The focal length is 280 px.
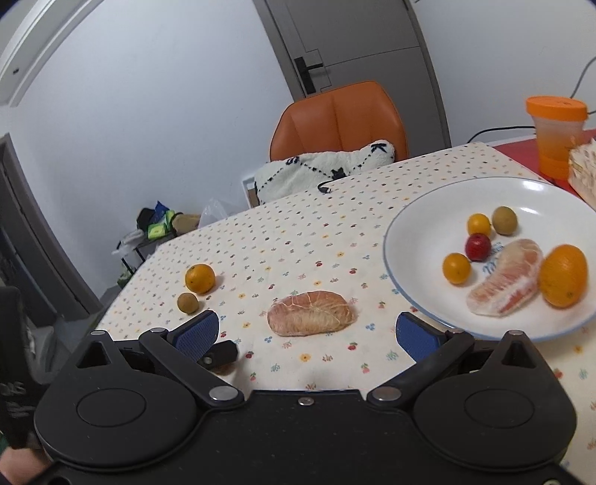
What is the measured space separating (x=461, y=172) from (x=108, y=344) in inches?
16.56

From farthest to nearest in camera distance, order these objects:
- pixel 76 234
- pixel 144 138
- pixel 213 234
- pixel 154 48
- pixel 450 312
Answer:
pixel 76 234 > pixel 144 138 > pixel 154 48 > pixel 213 234 > pixel 450 312

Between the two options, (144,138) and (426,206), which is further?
(144,138)

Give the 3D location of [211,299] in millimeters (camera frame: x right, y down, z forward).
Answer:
(-108, 60, 300)

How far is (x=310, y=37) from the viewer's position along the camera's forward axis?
1.204m

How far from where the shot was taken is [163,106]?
4.603ft

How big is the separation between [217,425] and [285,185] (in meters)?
0.795

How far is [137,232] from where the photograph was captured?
1691 mm

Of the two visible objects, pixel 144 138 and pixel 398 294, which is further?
pixel 144 138

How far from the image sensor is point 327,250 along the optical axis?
0.992 ft

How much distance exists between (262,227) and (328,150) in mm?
546

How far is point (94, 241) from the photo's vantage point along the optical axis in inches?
75.05

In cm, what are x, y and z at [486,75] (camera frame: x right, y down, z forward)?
(74.3, -70.7, 80.7)

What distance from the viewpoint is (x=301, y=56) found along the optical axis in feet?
4.151

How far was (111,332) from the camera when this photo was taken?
31.6 cm

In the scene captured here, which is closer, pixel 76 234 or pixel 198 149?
pixel 198 149

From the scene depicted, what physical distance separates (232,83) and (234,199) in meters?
0.730

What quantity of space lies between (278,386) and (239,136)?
157.9cm

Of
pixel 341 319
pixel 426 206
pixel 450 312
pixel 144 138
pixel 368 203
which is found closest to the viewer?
pixel 450 312

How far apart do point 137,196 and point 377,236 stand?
1.942 metres

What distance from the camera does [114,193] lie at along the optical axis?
1.691 meters

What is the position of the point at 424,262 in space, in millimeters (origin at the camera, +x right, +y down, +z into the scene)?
(96, 13, 214)

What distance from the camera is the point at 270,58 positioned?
1283mm
